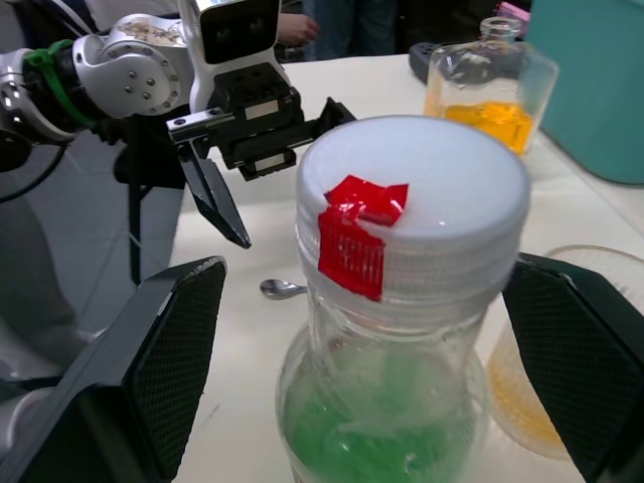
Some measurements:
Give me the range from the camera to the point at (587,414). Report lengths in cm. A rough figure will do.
The point at (587,414) sits about 7 centimetres away.
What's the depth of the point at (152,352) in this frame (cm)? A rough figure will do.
That's 6 centimetres.
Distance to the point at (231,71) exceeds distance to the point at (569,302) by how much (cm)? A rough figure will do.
Estimated 15 centimetres.
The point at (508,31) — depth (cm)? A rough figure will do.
Around 30 centimetres.
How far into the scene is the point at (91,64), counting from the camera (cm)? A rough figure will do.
Estimated at 26 centimetres.
